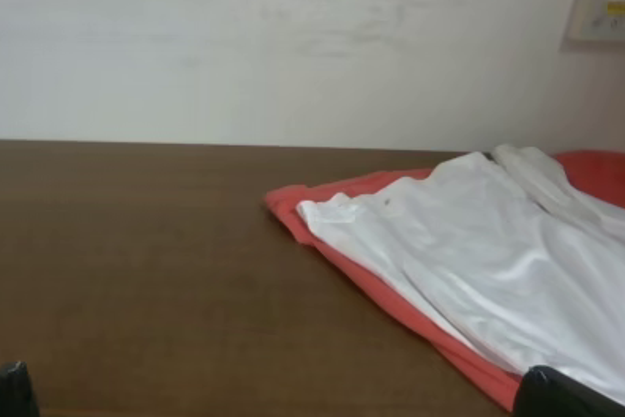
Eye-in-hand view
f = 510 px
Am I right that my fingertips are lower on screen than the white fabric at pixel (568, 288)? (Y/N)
Y
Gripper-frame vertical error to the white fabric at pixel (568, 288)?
down: 143 millimetres
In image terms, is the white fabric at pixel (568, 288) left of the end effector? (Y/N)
N
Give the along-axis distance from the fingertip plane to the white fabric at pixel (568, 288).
245 millimetres
